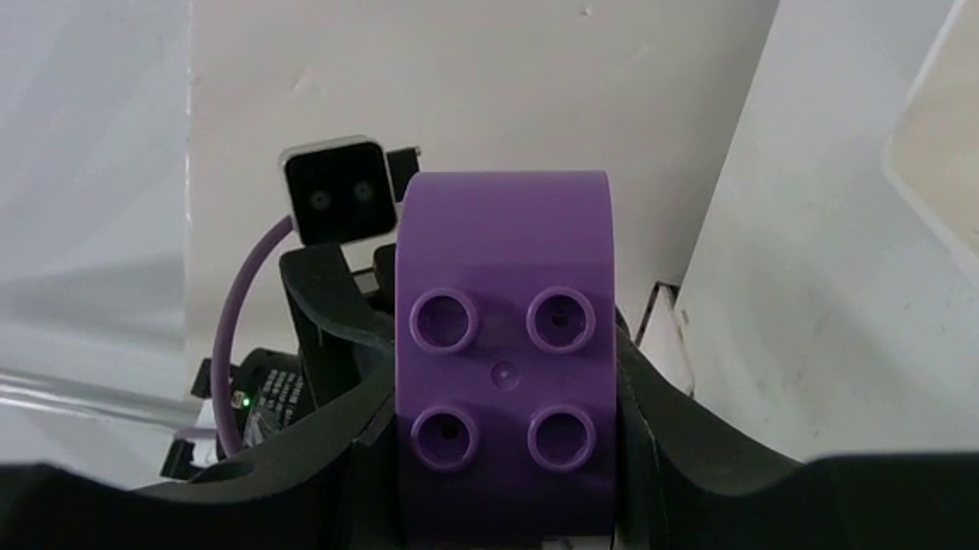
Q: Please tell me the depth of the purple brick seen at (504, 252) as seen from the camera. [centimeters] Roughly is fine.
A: It's roughly 10 cm from the lens.
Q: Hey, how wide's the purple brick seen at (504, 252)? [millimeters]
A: Approximately 31 mm.
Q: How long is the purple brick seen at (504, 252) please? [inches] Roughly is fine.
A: About 2 in, I think.
